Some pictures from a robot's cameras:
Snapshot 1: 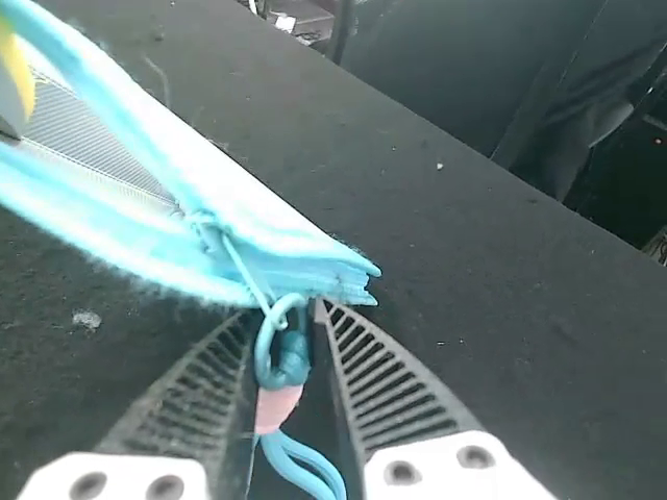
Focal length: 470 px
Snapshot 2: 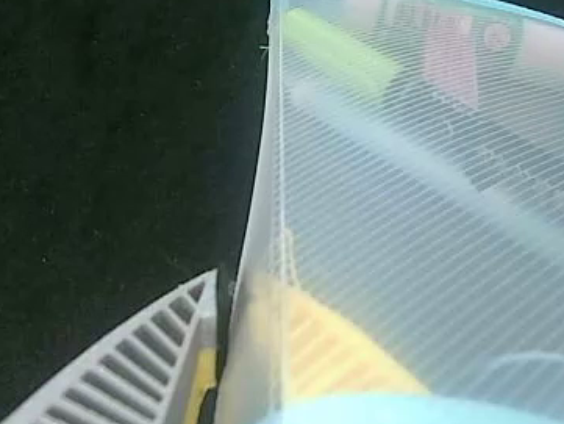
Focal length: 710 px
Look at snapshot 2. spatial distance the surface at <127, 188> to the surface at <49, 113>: 3.5 cm
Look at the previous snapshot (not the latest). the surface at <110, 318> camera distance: 25.3 cm
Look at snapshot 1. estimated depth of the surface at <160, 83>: 40.9 cm
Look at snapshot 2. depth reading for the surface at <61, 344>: 23.1 cm
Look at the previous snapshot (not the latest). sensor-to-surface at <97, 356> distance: 23.8 cm
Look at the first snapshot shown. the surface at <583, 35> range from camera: 51.1 cm
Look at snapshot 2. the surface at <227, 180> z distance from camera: 23.8 cm
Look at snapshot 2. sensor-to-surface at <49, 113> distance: 23.4 cm
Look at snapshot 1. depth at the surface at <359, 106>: 44.7 cm
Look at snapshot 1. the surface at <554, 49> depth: 53.4 cm
